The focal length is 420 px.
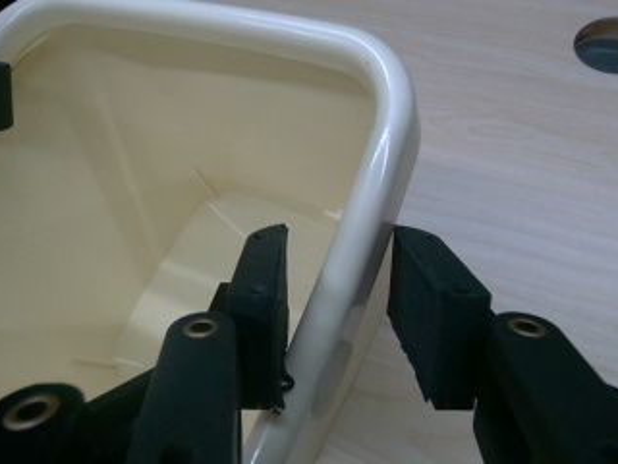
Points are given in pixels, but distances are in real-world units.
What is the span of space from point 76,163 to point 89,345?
10.3 centimetres

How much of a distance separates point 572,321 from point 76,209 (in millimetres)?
259

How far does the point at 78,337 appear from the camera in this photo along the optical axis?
0.227 meters

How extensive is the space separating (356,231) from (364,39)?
0.185 ft

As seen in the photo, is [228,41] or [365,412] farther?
[365,412]

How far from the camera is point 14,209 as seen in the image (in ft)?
0.604

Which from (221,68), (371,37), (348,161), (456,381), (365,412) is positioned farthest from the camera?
(365,412)

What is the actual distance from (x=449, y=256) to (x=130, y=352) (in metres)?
0.219

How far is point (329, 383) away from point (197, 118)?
0.159m

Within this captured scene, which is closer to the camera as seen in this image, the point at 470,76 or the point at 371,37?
the point at 371,37

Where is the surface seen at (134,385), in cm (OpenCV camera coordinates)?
(-2.8, 2.4, 6.6)

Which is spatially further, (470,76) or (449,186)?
(470,76)

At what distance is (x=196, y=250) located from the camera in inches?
10.36

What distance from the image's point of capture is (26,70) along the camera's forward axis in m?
0.167

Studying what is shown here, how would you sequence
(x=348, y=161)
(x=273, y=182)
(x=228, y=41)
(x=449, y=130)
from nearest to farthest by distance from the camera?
(x=228, y=41), (x=348, y=161), (x=273, y=182), (x=449, y=130)

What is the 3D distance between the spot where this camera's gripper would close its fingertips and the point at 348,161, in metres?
0.096

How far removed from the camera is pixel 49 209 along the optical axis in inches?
7.77

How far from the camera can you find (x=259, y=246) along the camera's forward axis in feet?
0.300

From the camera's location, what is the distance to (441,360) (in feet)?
0.250

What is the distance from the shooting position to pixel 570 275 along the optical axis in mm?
225

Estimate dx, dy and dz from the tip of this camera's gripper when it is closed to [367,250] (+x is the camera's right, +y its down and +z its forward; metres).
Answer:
(0.005, -0.002, -0.021)

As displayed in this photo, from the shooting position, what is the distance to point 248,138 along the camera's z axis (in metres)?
0.213

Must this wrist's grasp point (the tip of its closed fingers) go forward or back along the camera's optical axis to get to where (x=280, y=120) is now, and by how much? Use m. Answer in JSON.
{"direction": "forward", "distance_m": 0.078}

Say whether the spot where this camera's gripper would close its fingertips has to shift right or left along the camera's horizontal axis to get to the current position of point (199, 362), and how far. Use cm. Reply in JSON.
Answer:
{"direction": "left", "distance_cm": 2.4}

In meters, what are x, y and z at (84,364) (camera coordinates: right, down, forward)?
(-0.126, 0.074, 0.232)

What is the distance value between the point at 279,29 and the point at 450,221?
167 millimetres

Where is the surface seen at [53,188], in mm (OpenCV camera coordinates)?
(-121, -21, 196)
